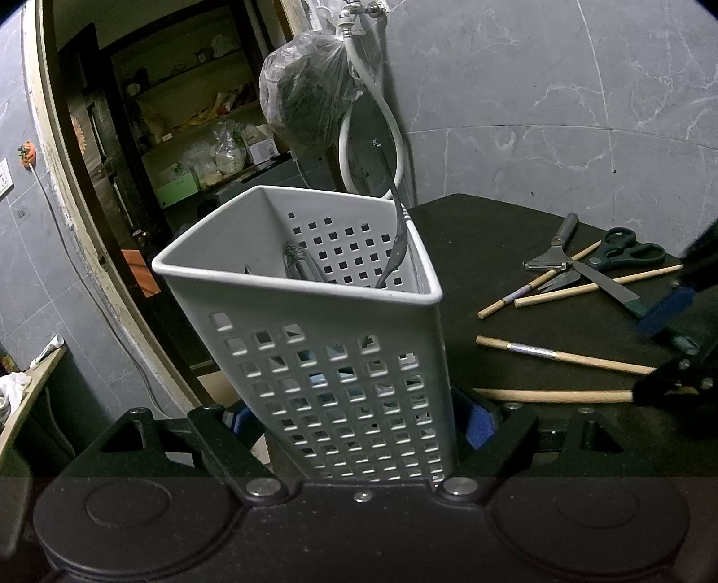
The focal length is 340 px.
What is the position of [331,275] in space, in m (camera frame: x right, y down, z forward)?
(-0.022, -0.023, 0.215)

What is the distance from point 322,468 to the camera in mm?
137

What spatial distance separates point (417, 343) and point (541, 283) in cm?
27.6

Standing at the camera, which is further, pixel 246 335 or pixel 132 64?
pixel 132 64

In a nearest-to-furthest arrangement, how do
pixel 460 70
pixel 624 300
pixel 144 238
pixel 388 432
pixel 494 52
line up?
pixel 388 432
pixel 624 300
pixel 494 52
pixel 460 70
pixel 144 238

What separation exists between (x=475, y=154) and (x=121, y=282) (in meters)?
0.920

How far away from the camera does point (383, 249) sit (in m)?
0.204

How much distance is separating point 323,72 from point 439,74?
23.1 centimetres

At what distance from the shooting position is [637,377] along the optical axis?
0.604ft

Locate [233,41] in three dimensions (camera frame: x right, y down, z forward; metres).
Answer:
(-0.775, -1.582, 1.396)

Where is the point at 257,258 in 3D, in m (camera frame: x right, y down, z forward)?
(-0.057, -0.027, 0.170)

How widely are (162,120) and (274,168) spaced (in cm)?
113.2

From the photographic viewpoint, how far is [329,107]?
2.029 ft

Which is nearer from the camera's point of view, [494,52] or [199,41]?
[494,52]

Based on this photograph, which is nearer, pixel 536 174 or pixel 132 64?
pixel 536 174

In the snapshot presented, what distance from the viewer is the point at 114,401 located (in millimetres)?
781

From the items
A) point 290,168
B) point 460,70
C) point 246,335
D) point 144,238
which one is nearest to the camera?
point 246,335

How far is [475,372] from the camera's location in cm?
24.9

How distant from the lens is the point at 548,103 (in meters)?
0.357

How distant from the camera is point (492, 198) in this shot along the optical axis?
59.3 cm

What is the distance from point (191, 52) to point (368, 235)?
7.082 ft

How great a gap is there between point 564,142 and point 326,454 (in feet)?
1.584

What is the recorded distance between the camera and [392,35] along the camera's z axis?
22.08 inches
